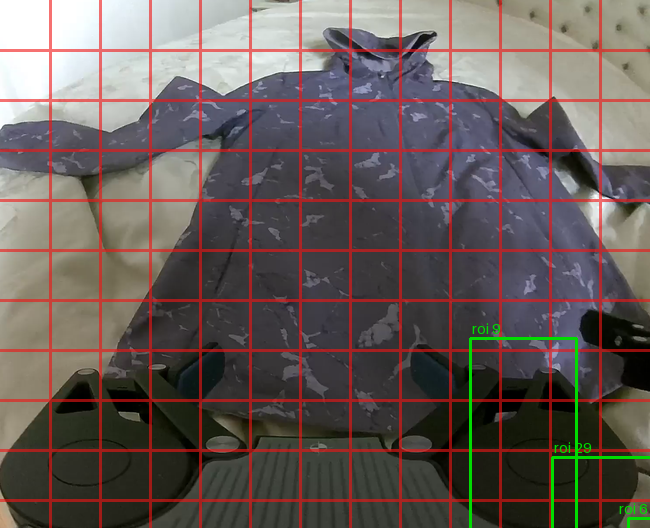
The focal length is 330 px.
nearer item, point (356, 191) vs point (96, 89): point (356, 191)
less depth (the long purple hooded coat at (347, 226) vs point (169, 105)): the long purple hooded coat at (347, 226)
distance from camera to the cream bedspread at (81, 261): 23 cm
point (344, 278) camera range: 25 cm
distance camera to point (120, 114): 40 cm
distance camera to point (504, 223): 29 cm
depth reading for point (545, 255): 27 cm
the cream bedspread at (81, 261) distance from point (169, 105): 27 cm
